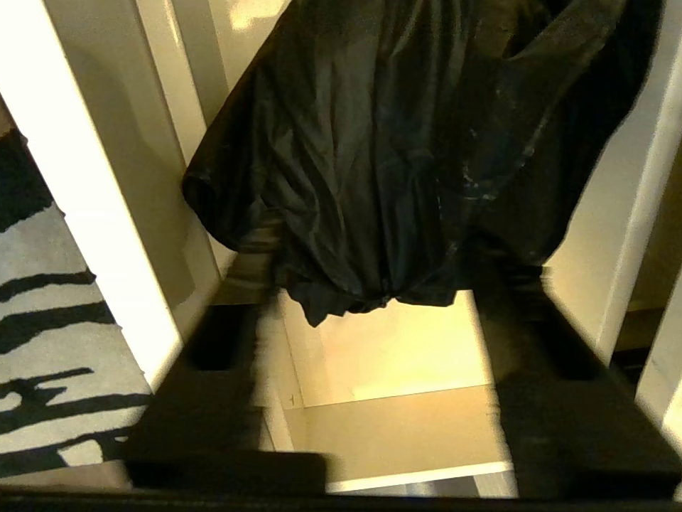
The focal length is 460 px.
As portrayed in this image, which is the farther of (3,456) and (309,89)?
(3,456)

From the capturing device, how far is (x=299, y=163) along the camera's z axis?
0.516ft

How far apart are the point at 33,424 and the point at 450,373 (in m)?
0.745

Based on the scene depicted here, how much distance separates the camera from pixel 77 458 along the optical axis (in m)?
0.811

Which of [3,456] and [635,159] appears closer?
[635,159]

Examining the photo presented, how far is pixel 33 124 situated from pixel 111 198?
0.089ft

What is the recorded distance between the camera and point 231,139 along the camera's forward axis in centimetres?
15.8

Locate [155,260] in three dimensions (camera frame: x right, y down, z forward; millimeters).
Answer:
(-63, 2, 154)

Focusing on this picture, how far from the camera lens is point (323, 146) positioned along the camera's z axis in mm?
155

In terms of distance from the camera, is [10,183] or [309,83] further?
[10,183]

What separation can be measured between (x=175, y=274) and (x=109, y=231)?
3.2cm

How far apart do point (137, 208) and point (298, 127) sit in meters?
0.059

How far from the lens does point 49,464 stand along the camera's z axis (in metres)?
0.814

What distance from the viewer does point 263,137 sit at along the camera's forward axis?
0.520 feet

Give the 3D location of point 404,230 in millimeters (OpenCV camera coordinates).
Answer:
(21, -9, 154)

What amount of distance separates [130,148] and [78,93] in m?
0.025

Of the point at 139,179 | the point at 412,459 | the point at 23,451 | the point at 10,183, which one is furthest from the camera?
the point at 23,451

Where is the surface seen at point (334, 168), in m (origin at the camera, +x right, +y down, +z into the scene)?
(-0.002, -0.030, 0.155)

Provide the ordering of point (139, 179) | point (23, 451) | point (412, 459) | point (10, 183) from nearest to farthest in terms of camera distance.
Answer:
point (139, 179) → point (412, 459) → point (10, 183) → point (23, 451)

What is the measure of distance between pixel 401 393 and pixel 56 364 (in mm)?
593

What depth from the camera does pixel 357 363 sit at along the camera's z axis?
12.90 inches

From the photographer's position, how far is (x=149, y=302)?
15.7cm

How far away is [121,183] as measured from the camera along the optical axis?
5.33 inches
